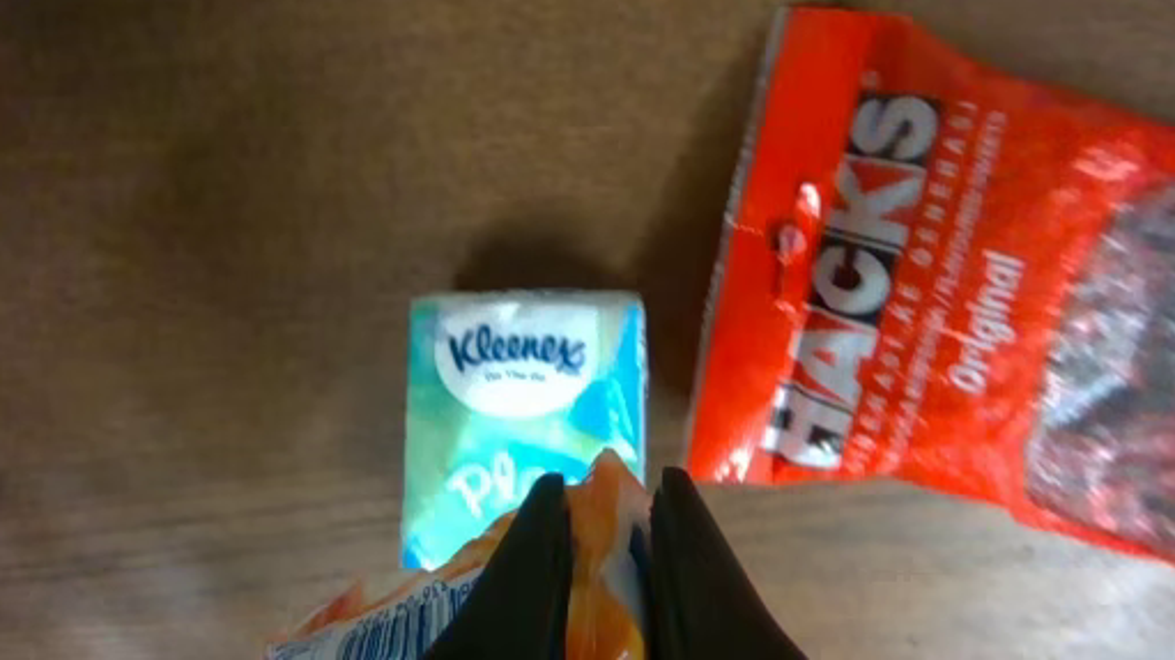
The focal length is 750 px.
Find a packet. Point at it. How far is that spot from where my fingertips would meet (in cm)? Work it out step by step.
Where the fingertips would meet: at (614, 511), depth ≈ 9.5 cm
Packet: at (1028, 325), depth ≈ 16.0 cm
Ahead = object depth - fingertip depth = 16.0 - 9.5 = 6.5 cm
Right of the fingertips ≈ 8.9 cm
Down from the fingertips ≈ -1.7 cm
Distance = √(ahead² + right² + down²) = √(6.5² + 8.9² + (-1.7)²) = 11.2 cm
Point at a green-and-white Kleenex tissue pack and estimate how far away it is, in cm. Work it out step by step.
Location: (530, 371)
Edges: (408, 427), (642, 433)
Apparent span = √((642 - 408)² + (433 - 427)²) = 234 px
Physical span ≈ 5.5 cm
Distance = focal length × physical span / apparent span = 750 × 5.5 / 234 = 17.6 cm
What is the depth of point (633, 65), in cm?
18.9
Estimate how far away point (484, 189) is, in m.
0.194
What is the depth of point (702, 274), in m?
0.193
